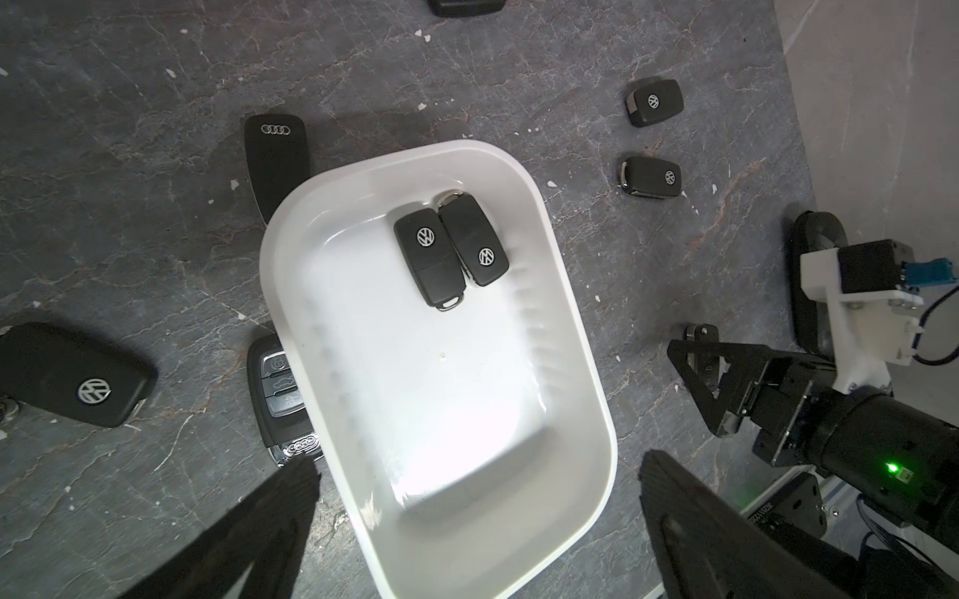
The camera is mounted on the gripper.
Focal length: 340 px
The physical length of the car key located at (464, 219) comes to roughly 6.9 cm.
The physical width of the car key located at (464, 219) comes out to 3.2 cm.
